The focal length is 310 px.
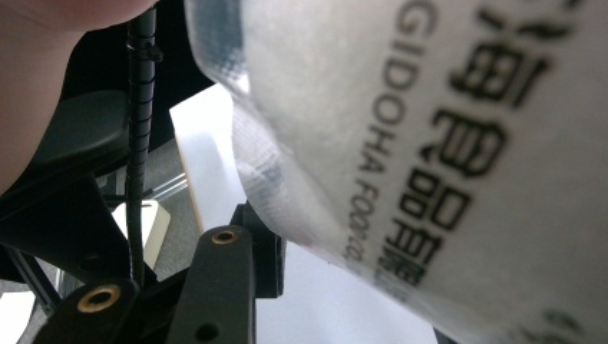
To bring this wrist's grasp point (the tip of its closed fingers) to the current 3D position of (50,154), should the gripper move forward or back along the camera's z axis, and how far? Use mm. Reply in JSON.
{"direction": "forward", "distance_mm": 95}

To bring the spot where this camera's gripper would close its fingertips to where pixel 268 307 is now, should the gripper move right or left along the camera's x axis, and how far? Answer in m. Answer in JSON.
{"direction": "left", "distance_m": 0.032}

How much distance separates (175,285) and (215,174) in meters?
0.226

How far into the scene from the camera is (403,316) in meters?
0.179

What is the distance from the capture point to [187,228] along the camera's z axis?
1.132 m

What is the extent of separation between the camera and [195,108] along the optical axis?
1.198 feet

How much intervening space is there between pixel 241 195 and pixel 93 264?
0.172m

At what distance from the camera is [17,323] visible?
111.0cm

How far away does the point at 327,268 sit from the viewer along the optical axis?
0.687 ft

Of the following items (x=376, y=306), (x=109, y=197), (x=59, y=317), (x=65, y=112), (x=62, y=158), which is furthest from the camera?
(x=109, y=197)

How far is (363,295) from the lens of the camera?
19.2 cm

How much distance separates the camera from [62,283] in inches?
42.04

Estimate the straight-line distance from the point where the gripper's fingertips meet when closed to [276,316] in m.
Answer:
0.128

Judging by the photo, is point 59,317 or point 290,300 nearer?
point 59,317

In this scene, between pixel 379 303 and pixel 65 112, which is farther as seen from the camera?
pixel 65 112

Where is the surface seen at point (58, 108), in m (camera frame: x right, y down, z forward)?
(-0.190, -0.049, 0.240)

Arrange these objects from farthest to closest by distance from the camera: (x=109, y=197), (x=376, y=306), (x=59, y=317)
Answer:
(x=109, y=197) → (x=376, y=306) → (x=59, y=317)

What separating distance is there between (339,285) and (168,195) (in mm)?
1197

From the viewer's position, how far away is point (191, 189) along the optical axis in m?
0.292

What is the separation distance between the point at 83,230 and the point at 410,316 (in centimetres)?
27.2

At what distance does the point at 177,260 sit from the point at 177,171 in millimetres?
410

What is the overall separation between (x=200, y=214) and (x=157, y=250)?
937 millimetres

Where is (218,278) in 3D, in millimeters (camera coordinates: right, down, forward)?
(-19, 24, 69)

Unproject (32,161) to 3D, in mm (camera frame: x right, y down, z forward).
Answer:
(-177, -7, 202)

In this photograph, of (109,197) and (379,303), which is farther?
(109,197)

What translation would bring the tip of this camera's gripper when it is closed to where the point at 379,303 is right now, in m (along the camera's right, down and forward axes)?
(0.037, 0.073, 0.075)

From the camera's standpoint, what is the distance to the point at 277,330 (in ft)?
0.642
